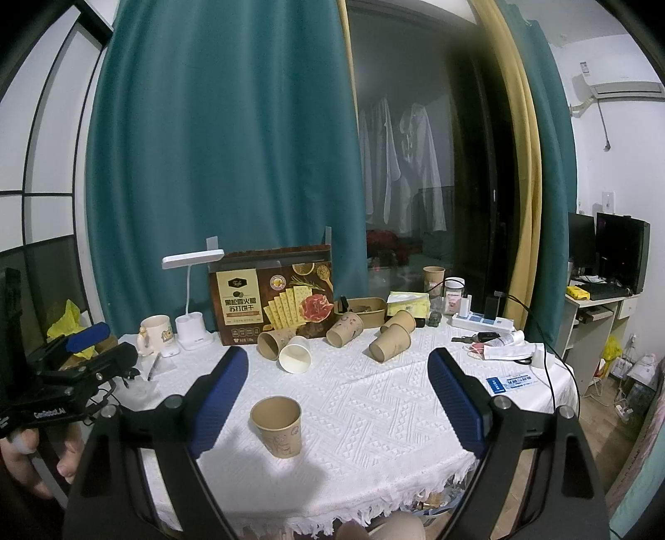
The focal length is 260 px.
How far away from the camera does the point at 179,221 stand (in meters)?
0.64

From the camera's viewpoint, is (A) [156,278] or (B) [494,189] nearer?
(A) [156,278]

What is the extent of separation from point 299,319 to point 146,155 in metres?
0.70

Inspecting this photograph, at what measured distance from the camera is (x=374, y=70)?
39.75 inches

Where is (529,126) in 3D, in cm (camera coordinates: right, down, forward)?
(81.5, -64.5, 69.4)

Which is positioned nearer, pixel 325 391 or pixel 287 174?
pixel 325 391

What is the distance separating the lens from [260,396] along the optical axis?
1.522 ft

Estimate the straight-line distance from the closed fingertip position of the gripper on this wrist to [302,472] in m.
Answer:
0.30

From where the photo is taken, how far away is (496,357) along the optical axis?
49.9cm

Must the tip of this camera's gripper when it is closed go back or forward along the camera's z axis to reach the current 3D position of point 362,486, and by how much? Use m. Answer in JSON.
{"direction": "forward", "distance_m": 0.133}

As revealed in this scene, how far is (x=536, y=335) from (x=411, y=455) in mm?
1001

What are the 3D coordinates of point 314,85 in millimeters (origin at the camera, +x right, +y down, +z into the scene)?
(-65, -562, 586)

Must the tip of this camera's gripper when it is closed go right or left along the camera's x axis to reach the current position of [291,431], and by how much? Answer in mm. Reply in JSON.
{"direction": "left", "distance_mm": 62}

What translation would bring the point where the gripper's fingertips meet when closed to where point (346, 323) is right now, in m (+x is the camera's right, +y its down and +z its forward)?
(0.026, 0.082, 0.533)

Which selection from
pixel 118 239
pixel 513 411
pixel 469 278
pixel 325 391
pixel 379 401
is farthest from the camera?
pixel 469 278

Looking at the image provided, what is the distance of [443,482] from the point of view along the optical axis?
0.29 m

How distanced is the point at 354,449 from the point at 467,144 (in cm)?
142.2

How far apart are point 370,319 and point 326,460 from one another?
1.537 ft

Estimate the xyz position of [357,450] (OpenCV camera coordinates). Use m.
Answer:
(0.033, 0.267, 0.330)

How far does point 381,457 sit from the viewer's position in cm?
31.2

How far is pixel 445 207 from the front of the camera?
1372mm

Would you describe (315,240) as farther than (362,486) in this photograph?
Yes

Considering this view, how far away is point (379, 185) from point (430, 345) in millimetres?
856

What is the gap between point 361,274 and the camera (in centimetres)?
79.9

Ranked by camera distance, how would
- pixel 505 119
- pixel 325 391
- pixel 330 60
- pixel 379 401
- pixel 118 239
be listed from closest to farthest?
1. pixel 379 401
2. pixel 325 391
3. pixel 330 60
4. pixel 118 239
5. pixel 505 119

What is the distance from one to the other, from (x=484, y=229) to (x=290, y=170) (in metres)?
0.98

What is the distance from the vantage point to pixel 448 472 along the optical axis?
28.2cm
